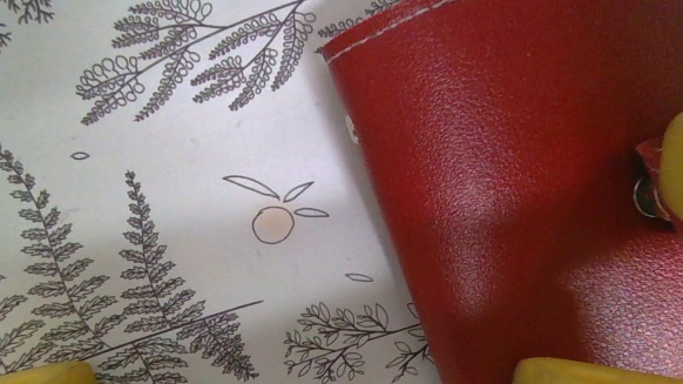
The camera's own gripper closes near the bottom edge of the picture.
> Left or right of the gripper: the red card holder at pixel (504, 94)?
Should be right.
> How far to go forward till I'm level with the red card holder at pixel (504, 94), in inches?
It's 0.4 inches.
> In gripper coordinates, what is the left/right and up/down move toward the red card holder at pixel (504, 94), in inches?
It's 1.3 inches to the right and 2.2 inches up in the gripper's frame.
